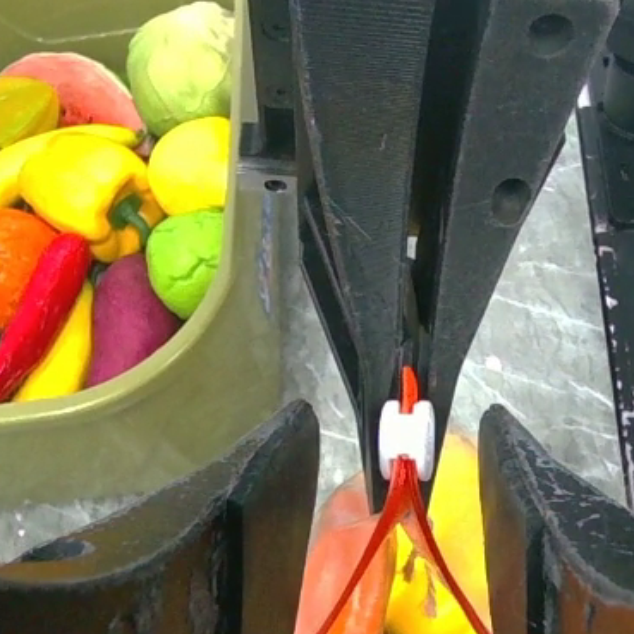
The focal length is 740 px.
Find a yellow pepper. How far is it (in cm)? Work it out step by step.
Location: (86, 179)
Opposite edges: (63, 231), (126, 147)
Size in pixels = √((126 - 63)² + (231 - 147)²) = 105 px
Physical size ≈ 6.6 cm
Depth = focal length · physical size / size in pixels = 740 · 6.6 / 105 = 46.5 cm
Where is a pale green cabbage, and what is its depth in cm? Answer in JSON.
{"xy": [177, 67], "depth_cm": 48.0}
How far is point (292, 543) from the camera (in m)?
0.119
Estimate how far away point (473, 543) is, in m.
0.264
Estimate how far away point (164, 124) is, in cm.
49.7
